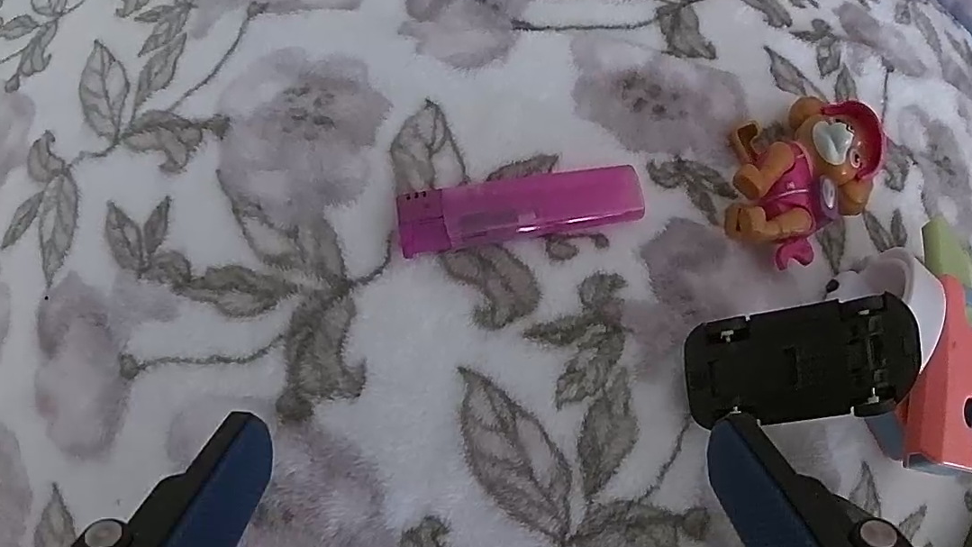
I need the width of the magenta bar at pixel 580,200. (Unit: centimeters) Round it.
2 centimeters
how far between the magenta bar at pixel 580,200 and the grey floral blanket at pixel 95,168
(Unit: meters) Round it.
0.18 meters
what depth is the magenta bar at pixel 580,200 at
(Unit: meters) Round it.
0.18 meters
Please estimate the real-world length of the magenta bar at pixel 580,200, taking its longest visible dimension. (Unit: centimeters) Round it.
8 centimeters
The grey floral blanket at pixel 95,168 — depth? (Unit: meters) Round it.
0.17 meters
